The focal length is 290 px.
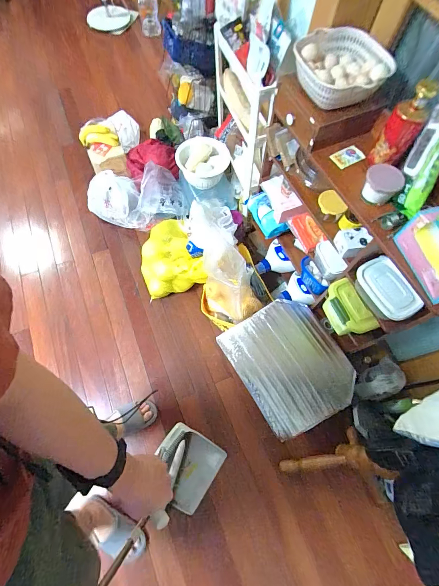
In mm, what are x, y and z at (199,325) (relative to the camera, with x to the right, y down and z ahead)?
(-103, 169, 1517)

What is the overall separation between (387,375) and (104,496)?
4.424ft

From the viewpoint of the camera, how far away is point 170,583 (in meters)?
1.20

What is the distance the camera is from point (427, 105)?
76.1 centimetres

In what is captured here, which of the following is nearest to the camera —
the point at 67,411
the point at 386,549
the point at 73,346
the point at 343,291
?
the point at 67,411

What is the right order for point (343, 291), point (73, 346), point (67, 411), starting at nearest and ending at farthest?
point (67, 411), point (343, 291), point (73, 346)

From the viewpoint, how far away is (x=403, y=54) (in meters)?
0.97

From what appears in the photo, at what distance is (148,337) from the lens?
1558 millimetres

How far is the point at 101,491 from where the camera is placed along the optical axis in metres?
1.33

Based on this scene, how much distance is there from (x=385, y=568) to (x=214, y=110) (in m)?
2.29

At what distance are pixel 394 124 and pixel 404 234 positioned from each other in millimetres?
323

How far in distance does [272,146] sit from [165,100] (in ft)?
4.19

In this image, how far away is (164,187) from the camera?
1.60 meters

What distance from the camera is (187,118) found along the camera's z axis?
1.73 m

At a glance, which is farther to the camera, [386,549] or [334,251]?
[386,549]

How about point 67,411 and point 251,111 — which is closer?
point 67,411

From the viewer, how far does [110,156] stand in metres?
1.71

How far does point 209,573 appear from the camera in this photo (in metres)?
1.22

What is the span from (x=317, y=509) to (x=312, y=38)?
172.9 cm

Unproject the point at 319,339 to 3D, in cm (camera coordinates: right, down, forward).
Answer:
(44.2, 20.4, 130.4)

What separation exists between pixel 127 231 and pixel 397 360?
155.8 cm

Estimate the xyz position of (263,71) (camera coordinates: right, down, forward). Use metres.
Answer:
(0.149, -0.755, 1.003)

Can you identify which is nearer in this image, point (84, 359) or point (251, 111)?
point (251, 111)
